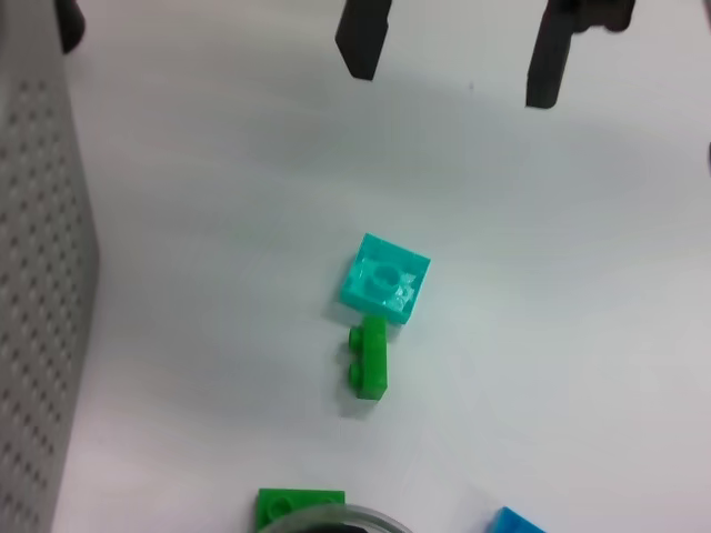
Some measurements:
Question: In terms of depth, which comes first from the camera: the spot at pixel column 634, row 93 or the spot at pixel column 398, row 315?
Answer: The spot at pixel column 398, row 315.

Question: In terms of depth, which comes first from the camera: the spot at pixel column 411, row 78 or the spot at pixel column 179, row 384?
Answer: The spot at pixel column 179, row 384.

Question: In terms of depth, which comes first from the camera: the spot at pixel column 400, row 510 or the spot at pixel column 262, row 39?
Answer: The spot at pixel column 400, row 510.

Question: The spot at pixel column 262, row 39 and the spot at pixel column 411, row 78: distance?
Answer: 8.3 cm.

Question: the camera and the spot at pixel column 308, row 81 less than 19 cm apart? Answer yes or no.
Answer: No.

